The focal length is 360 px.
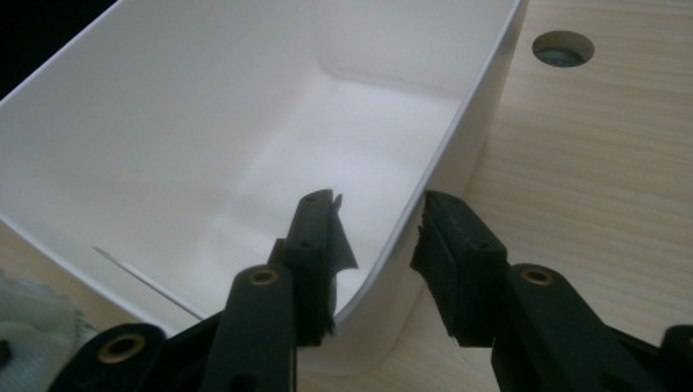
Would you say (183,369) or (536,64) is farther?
(536,64)

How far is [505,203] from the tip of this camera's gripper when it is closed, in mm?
170

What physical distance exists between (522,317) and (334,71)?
303 millimetres

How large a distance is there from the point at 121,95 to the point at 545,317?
0.250 m

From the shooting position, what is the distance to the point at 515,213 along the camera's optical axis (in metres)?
0.243

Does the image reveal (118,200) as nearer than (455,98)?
Yes

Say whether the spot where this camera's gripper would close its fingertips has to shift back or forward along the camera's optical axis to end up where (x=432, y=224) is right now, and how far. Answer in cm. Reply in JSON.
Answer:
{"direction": "back", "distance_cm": 2.0}

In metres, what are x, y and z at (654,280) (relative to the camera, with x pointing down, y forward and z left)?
(0.050, 0.209, -0.183)

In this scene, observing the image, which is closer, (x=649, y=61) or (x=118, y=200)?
(x=118, y=200)

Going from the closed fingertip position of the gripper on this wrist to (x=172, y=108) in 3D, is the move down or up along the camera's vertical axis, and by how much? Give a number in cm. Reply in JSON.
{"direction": "up", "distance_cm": 6.7}

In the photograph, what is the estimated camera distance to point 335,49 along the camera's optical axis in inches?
12.51

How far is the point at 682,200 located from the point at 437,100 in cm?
17.8

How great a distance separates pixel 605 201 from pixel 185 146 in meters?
0.295

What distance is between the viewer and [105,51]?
0.680 ft

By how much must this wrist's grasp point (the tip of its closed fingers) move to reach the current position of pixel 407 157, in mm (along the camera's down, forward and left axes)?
(-36, 163, -39)

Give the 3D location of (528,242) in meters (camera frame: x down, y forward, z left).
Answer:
(0.031, 0.232, -0.120)

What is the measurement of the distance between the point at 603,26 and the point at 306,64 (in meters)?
0.267

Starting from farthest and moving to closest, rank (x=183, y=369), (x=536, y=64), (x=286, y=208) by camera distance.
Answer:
1. (x=536, y=64)
2. (x=286, y=208)
3. (x=183, y=369)

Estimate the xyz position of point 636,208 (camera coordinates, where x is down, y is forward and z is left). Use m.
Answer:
(0.008, 0.232, -0.191)

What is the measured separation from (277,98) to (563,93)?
0.237m

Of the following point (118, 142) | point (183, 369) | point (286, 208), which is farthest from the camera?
point (286, 208)

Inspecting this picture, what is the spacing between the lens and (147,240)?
0.246m

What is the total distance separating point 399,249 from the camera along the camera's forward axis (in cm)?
10.1

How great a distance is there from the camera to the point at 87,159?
0.703ft

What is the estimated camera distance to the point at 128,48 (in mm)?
216

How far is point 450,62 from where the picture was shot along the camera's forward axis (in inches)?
11.08

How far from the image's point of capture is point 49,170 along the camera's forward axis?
20.1 centimetres
